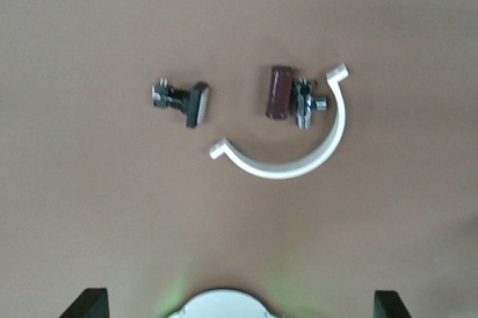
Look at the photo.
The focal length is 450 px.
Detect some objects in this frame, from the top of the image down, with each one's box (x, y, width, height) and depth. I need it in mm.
1. white curved plastic handle: [209, 65, 140, 115], 583 mm
2. dark brown block: [266, 65, 30, 55], 522 mm

